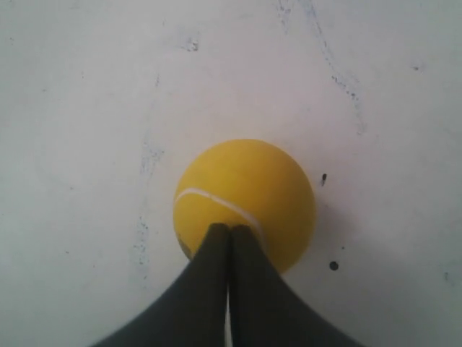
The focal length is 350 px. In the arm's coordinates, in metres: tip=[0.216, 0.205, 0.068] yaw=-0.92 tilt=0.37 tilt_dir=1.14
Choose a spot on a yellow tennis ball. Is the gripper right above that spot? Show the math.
Yellow tennis ball: at (247, 182)
Spot straight below the gripper: (248, 218)
Error right in the picture ≈ 0.005 m
Error up in the picture ≈ 0.023 m
Picture right, in the arm's axes = (cos(yaw), sin(yaw)) = (cos(-0.92), sin(-0.92)) = (0.606, -0.796)
Picture up, in the arm's axes = (-sin(yaw), cos(yaw)) = (0.796, 0.606)
Move = error right × picture right + error up × picture up = 0.005 × (0.606, -0.796) + 0.023 × (0.796, 0.606) = (0.021, 0.010) m
Goal = tip + move = (0.216, 0.205) + (0.021, 0.010) = (0.237, 0.215) m
Distance to move = √(0.021² + 0.010²) = 0.023 m
Lined up (within 0.02 m)? 0.023 ≥ 0.02, so no
